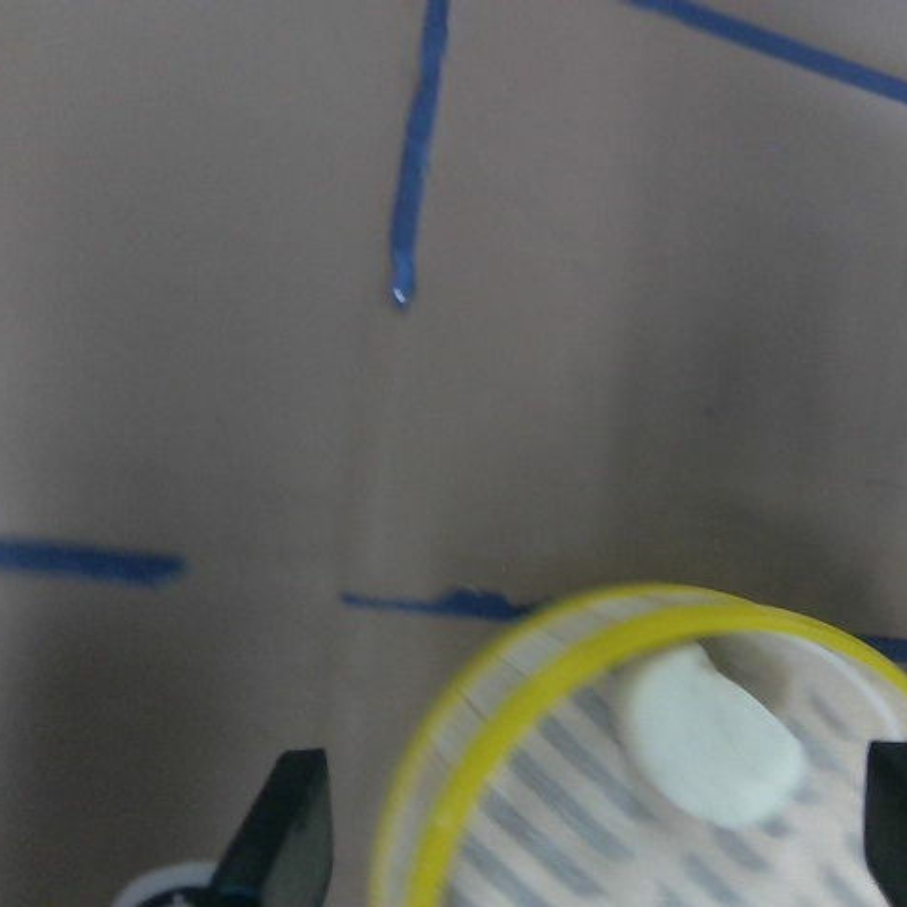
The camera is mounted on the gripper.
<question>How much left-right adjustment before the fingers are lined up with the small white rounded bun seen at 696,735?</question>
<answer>1.5 inches to the right.</answer>
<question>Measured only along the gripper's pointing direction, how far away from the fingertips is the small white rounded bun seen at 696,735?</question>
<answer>3.7 inches.</answer>
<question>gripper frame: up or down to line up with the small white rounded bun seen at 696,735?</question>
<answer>Down.</answer>
